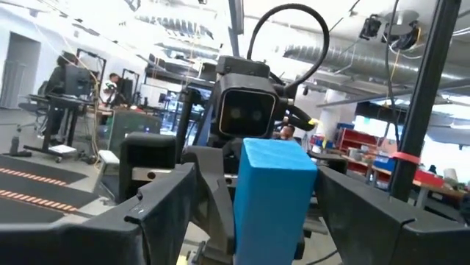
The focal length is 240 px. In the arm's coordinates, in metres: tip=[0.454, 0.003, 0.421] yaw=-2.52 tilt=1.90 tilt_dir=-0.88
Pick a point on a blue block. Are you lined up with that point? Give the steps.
Blue block: at (277, 168)
Going straight down, the gripper lands at: (251, 215)
Offset right in the picture ≈ 0.005 m
Offset up in the picture ≈ -0.011 m, ignoring height (the point only appears above the landing spot because of the viewpoint)
Picture right, in the arm's axes = (cos(yaw), sin(yaw)) = (cos(-2.52), sin(-2.52)) = (-0.813, -0.582)
Picture up, in the arm's axes = (-sin(yaw), cos(yaw)) = (0.582, -0.813)
Move = offset right × picture right + offset up × picture up = 0.005 × (-0.813, -0.582) + (-0.011) × (0.582, -0.813) = (-0.010, 0.006) m
New position = tip + move = (0.454, 0.003) + (-0.010, 0.006) = (0.444, 0.009) m
Length of the move = √((-0.010)² + 0.006²) = 0.012 m
Lined up (within 0.02 m)? 0.012 < 0.02, so yes
